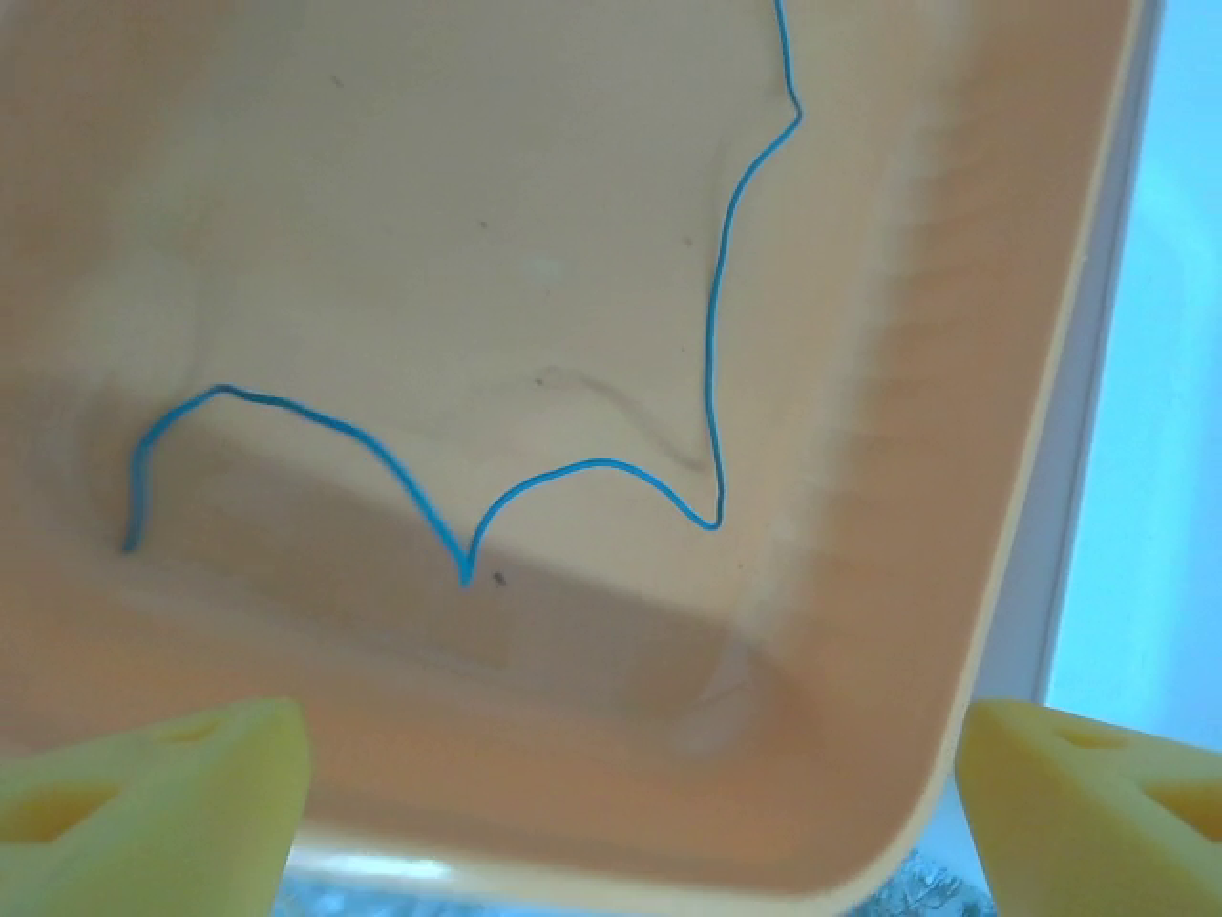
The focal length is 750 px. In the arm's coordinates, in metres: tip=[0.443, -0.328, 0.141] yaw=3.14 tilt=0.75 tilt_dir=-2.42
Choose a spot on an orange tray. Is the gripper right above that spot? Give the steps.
Orange tray: pixel (900, 478)
Going straight down, the gripper lands at: (371, 610)
Offset right in the picture ~ 0.157 m
Offset up in the picture ~ 0.032 m
Picture right, in the arm's axes = (cos(yaw), sin(yaw)) = (cos(3.14), sin(3.14)) = (-1.000, 0.002)
Picture up, in the arm's axes = (-sin(yaw), cos(yaw)) = (-0.002, -1.000)
Move = offset right * picture right + offset up * picture up = 0.157 * (-1.000, 0.002) + 0.032 * (-0.002, -1.000) = (-0.157, -0.032) m
Target = tip + move = (0.443, -0.328) + (-0.157, -0.032) = (0.286, -0.360) m
Length of the move = sqrt((-0.157)**2 + (-0.032)**2) = 0.160 m
Lined up (within 0.02 m)? 0.160 >= 0.02, so no
